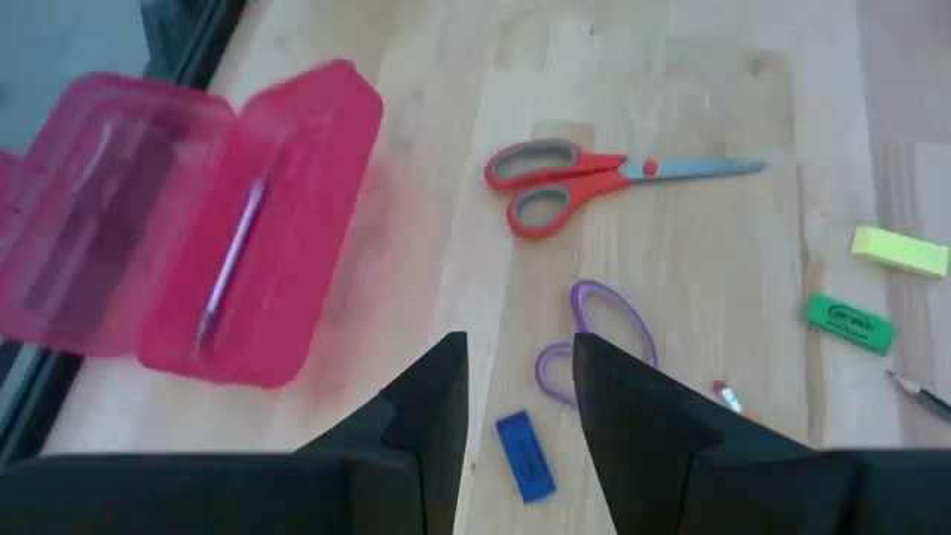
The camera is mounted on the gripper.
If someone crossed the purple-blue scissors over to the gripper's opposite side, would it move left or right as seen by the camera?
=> left
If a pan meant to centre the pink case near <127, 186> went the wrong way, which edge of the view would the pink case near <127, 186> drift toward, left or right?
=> left
